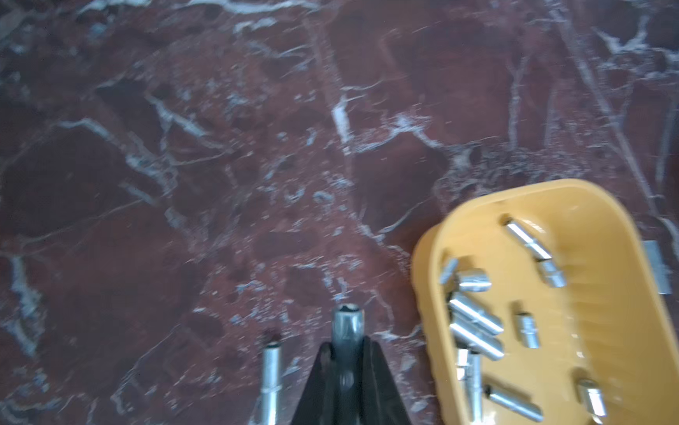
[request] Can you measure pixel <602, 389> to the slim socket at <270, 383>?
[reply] Roughly 277 mm
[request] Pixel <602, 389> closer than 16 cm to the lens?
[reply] No
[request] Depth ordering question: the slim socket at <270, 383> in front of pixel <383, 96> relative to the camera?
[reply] Yes
